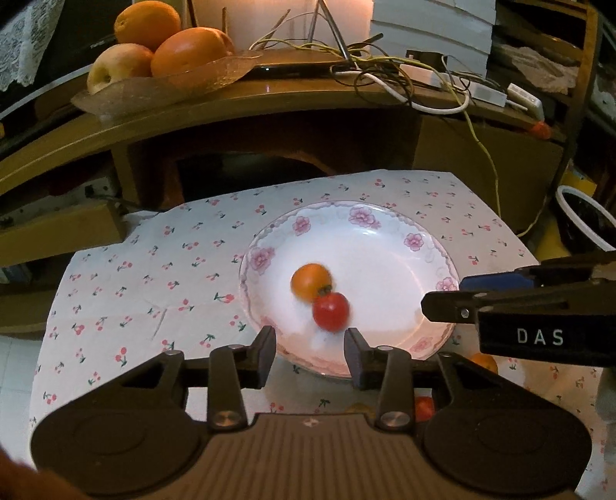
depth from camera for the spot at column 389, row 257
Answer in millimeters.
273 mm
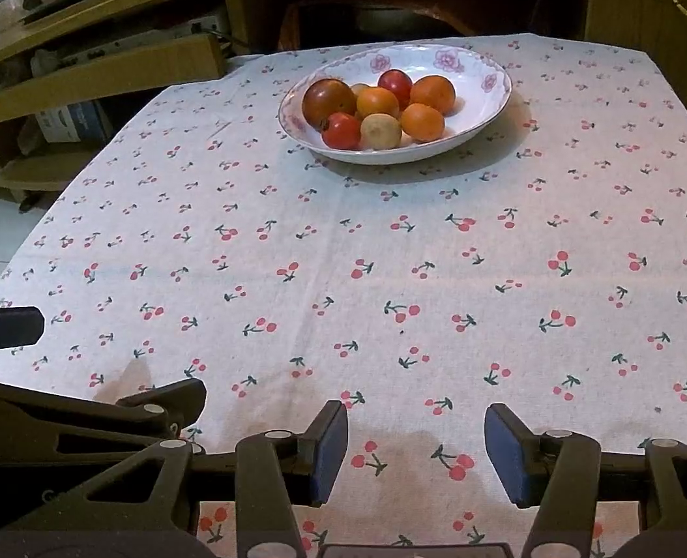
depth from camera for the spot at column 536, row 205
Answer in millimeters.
285 mm
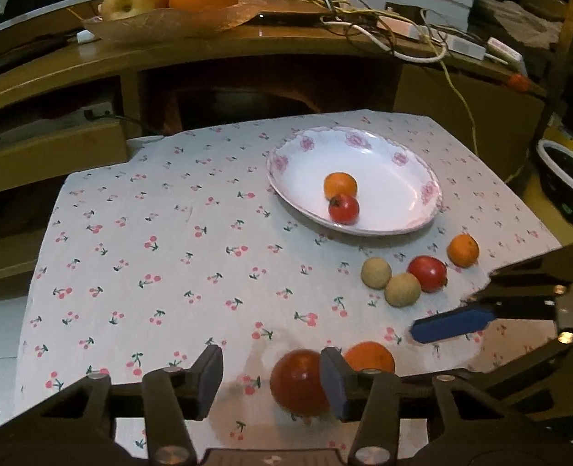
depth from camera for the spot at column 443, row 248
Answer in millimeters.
318 mm
